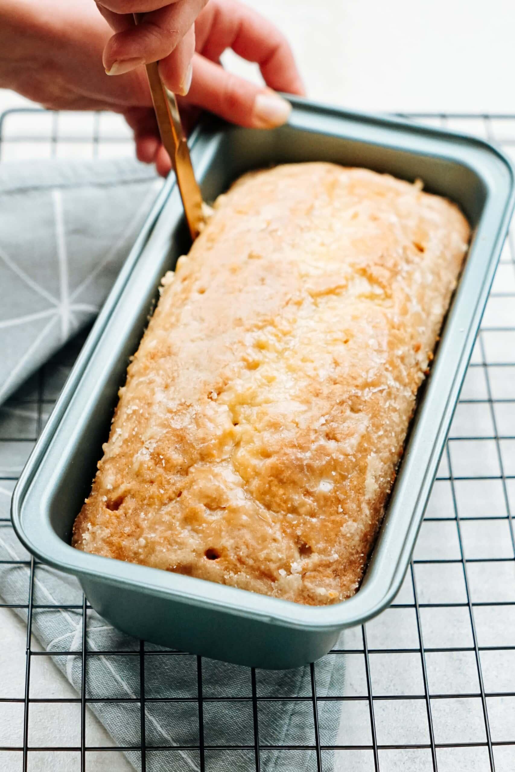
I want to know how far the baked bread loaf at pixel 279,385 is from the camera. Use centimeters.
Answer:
Around 40.8 cm.
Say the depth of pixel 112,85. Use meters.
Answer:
Around 0.467 m.
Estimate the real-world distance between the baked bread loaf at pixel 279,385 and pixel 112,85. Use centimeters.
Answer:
Around 15.2 cm.
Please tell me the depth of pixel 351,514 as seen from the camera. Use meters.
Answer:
Around 0.396 m.
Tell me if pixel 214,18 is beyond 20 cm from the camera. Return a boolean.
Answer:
True
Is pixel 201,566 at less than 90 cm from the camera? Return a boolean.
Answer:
True
